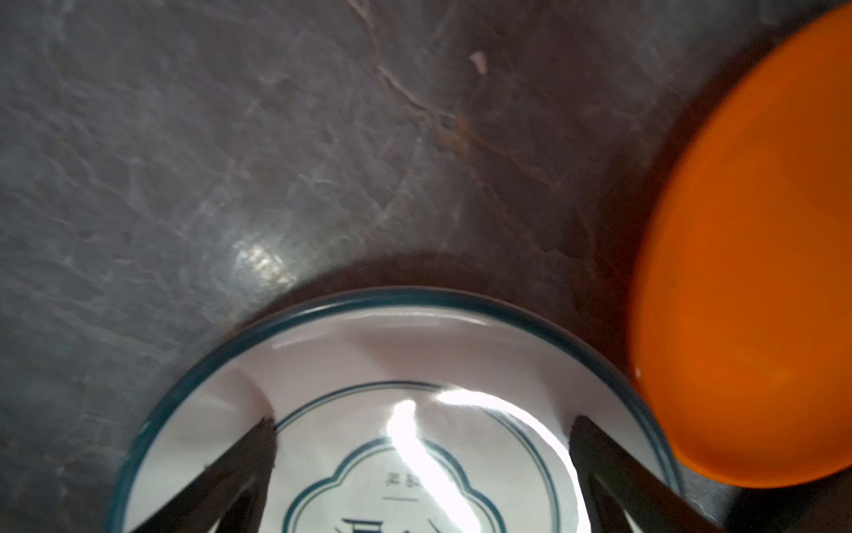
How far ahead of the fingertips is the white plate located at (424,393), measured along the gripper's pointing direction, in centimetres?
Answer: 0.5 centimetres.
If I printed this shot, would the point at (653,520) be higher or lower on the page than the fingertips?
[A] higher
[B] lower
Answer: [B]
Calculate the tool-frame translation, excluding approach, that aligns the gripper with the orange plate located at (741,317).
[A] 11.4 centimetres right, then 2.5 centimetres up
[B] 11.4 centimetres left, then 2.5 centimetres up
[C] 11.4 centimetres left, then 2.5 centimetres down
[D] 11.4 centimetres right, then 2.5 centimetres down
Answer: [A]
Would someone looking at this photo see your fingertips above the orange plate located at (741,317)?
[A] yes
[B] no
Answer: [B]
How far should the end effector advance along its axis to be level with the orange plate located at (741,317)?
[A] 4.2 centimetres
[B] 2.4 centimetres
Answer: [B]
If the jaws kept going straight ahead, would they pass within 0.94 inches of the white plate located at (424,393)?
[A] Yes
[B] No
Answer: [A]
